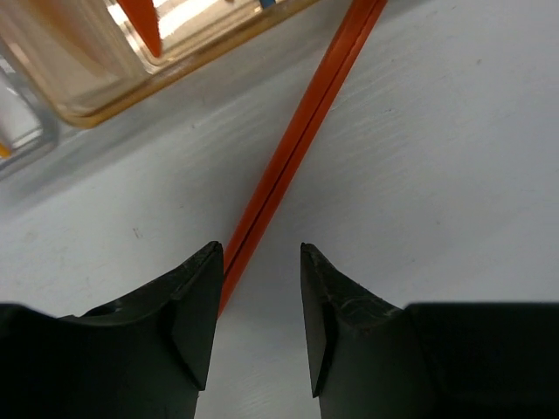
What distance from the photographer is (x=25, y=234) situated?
0.155 meters

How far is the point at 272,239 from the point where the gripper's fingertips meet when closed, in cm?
1.5

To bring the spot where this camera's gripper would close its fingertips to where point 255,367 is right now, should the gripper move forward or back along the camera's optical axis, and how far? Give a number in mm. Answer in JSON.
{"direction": "forward", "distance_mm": 52}

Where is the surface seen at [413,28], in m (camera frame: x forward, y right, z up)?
(0.128, 0.053, 0.069)

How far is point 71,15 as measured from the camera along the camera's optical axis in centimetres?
11.3

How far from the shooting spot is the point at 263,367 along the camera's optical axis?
0.201 m

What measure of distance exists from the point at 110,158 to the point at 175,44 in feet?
0.176

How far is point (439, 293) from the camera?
18.5 centimetres

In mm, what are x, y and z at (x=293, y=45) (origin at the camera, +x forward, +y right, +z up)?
(128, 8, 63)

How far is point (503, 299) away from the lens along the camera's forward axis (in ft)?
0.627

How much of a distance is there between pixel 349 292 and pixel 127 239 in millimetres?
112

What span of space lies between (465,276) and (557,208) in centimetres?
5.4

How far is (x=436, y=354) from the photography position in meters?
0.031

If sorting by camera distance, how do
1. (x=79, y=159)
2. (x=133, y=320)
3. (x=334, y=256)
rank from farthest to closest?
(x=334, y=256) > (x=79, y=159) > (x=133, y=320)

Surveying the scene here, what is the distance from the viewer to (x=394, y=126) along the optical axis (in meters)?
0.143

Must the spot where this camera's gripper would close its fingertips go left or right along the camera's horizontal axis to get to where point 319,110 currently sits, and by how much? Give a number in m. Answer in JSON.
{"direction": "right", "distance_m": 0.024}

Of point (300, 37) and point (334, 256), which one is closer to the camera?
point (300, 37)

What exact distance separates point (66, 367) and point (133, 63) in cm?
11.3

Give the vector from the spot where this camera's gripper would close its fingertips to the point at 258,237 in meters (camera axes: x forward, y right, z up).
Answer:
(0.012, -0.001, 0.005)

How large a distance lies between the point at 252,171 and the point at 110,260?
0.082m

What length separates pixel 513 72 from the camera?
137mm

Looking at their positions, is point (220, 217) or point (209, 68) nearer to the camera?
point (209, 68)

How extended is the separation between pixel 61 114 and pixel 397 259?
163 millimetres

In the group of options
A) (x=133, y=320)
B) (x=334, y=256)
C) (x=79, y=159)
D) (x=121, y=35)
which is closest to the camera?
(x=133, y=320)

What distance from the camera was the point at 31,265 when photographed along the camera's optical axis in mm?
162

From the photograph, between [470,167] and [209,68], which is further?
[470,167]

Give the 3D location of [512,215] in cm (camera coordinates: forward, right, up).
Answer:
(16.6, 11.7, -0.1)
